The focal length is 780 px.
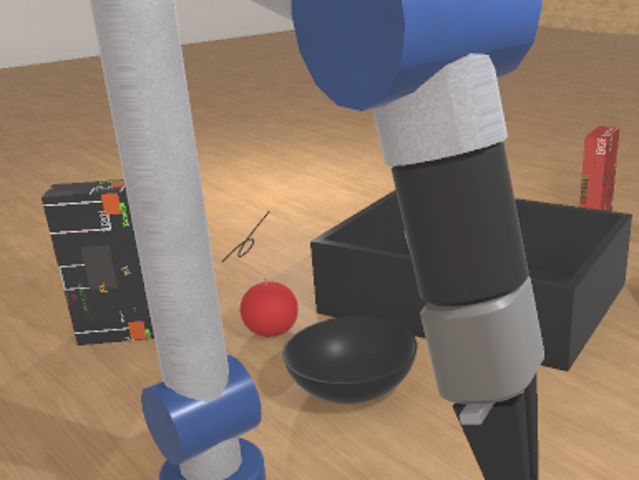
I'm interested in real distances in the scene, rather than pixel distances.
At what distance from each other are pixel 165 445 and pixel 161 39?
0.39 meters

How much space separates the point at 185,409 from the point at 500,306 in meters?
0.45

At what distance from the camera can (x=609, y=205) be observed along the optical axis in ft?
4.73

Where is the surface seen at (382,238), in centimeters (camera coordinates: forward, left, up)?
(132.4, -10.7, 0.3)

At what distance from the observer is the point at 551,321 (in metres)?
0.98

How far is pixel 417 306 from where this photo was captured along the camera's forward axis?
1.10 m

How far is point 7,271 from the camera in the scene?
145.8 centimetres

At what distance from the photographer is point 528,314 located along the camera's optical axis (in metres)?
0.40

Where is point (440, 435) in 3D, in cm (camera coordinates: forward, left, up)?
(89.0, -14.1, -22.9)

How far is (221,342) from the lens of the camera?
761 mm

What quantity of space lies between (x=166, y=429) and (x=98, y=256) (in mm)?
423

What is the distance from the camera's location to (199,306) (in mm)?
728

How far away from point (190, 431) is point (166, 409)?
30mm

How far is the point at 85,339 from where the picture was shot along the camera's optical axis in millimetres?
1169

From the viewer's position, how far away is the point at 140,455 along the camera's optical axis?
90.8cm

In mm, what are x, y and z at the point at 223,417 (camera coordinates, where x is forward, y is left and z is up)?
(767, 94, -174)
